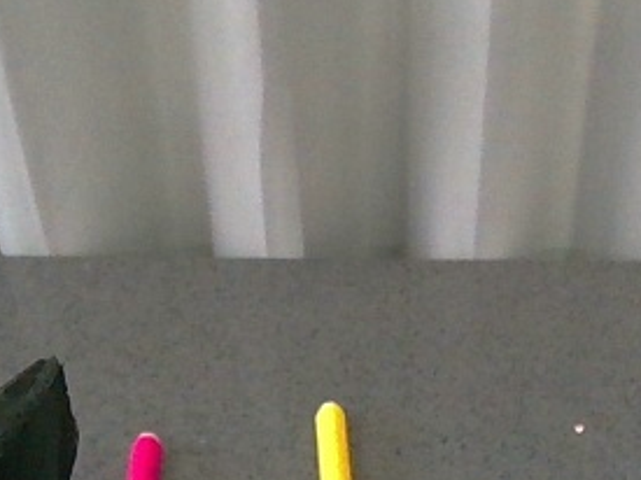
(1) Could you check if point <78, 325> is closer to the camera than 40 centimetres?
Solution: no
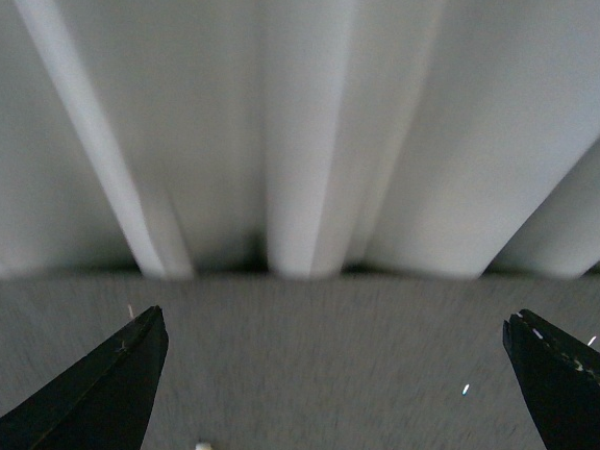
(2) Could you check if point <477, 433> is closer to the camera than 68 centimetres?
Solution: yes
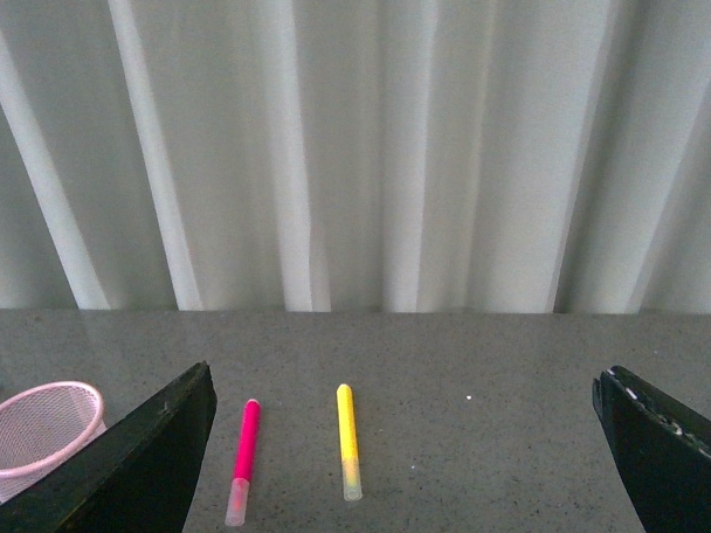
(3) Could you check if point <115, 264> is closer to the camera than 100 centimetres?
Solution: yes
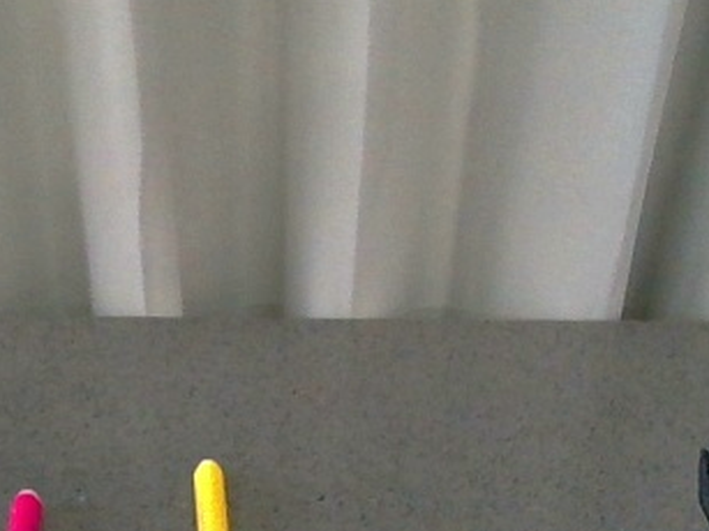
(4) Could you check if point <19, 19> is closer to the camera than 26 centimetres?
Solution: no
